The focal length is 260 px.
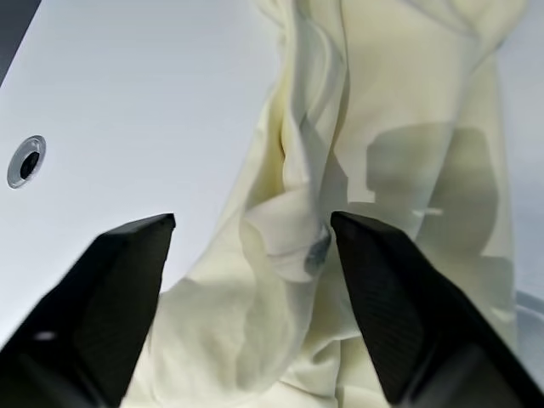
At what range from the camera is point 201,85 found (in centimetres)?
20.6

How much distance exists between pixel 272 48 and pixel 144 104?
0.121 metres

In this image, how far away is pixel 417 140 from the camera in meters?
0.119

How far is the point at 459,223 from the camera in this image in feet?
0.360

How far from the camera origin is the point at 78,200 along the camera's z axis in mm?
230

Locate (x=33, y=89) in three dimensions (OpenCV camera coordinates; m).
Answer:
(-0.292, -0.155, 0.311)

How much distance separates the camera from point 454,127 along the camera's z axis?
117 mm

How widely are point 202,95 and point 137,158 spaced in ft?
0.246

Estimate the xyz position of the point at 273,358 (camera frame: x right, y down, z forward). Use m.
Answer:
(0.001, 0.050, 0.091)

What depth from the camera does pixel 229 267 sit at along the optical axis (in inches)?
4.35

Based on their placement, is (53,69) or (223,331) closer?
(223,331)

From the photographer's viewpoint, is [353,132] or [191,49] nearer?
[353,132]

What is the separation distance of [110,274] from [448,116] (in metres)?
0.142

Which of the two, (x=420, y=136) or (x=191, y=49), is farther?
(x=191, y=49)

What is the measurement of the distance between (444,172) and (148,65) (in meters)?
0.257

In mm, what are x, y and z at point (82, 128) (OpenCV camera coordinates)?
(-186, -86, 253)

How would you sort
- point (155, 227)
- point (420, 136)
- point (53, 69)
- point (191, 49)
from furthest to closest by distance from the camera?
point (53, 69), point (191, 49), point (420, 136), point (155, 227)

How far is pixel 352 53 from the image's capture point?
14.1 centimetres

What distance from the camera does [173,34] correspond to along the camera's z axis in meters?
0.235

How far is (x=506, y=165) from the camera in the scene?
0.117 meters

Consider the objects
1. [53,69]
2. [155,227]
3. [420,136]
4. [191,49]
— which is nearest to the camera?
[155,227]

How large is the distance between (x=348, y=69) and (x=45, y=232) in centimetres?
28.3

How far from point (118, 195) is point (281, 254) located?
0.180 metres
